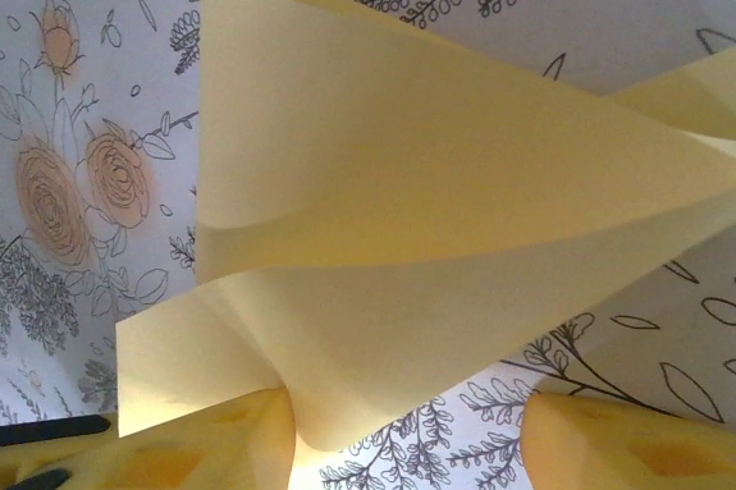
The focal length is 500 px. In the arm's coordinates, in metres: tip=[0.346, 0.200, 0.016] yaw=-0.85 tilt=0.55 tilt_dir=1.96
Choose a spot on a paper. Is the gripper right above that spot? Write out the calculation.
Paper: at (416, 202)
Spot straight below the gripper: (422, 408)
Error right in the image ≈ 0.000 m
Error up in the image ≈ 0.040 m
Image right, in the arm's axes = (cos(yaw), sin(yaw)) = (cos(-0.85), sin(-0.85)) = (0.660, -0.751)
Image up, in the arm's axes = (-sin(yaw), cos(yaw)) = (0.751, 0.660)
Move = error right × image right + error up × image up = 0.000 × (0.660, -0.751) + 0.040 × (0.751, 0.660) = (0.030, 0.026) m
New position = tip + move = (0.346, 0.200) + (0.030, 0.026) = (0.376, 0.226) m
Distance to move = √(0.030² + 0.026²) = 0.040 m
Lined up (within 0.02 m)? 0.040 ≥ 0.02, so no
